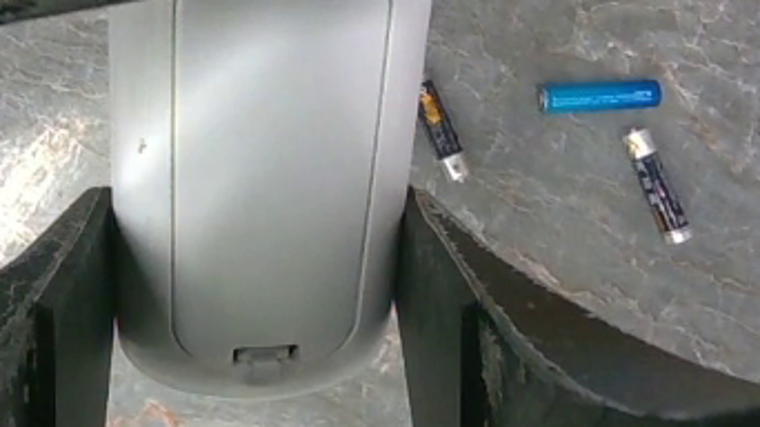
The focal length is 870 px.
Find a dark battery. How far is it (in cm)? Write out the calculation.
Location: (670, 216)
Endpoints: (631, 130), (682, 241)
Apparent size = √((682 - 631)² + (241 - 130)²) = 122 px
Actual size ≈ 4.3 cm
Depth = focal length · actual size / apparent size = 870 · 4.3 / 122 = 30.7 cm
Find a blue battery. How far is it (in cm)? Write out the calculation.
Location: (563, 98)
Endpoints: (538, 98), (660, 95)
Apparent size = √((660 - 538)² + (98 - 95)²) = 122 px
Actual size ≈ 4.3 cm
Depth = focal length · actual size / apparent size = 870 · 4.3 / 122 = 30.7 cm
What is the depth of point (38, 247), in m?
0.116
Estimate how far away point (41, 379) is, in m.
0.088
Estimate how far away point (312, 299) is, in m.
0.126
